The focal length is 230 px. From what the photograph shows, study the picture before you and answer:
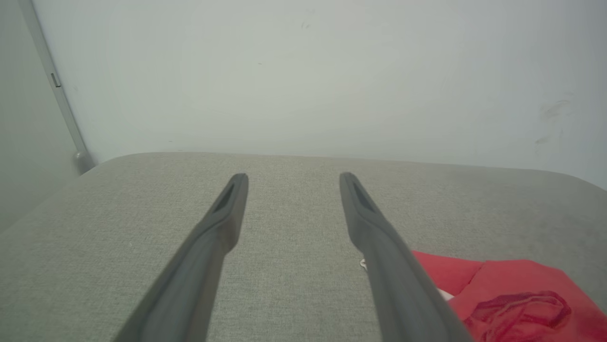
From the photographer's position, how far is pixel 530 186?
0.44m

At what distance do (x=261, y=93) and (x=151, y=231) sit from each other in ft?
1.44

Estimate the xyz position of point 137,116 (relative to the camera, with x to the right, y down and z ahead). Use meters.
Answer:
(-0.474, -0.136, 0.656)

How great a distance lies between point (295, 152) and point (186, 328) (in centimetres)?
64.8

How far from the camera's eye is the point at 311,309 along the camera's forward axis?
0.693 feet

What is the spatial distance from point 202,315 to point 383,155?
0.69 metres

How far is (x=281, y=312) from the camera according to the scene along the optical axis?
0.683ft

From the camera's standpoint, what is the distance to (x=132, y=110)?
0.65 metres

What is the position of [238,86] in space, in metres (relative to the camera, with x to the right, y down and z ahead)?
(-0.167, -0.203, 0.611)

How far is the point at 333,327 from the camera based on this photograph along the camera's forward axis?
0.20m

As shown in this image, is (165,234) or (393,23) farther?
(393,23)

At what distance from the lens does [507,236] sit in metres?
0.30

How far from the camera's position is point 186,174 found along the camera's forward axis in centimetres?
40.0

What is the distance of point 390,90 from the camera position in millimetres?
611

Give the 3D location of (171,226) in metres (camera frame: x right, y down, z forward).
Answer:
(-0.164, 0.080, 0.288)

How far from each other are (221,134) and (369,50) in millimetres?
460

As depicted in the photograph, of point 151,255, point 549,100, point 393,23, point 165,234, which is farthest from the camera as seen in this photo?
point 549,100

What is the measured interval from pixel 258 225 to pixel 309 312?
12.2cm

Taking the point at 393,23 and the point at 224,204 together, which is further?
the point at 393,23

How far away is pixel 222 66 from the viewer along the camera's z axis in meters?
0.59

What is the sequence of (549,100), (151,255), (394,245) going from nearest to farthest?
1. (394,245)
2. (151,255)
3. (549,100)

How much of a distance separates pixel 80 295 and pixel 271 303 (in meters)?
0.18

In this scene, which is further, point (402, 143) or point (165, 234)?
point (402, 143)
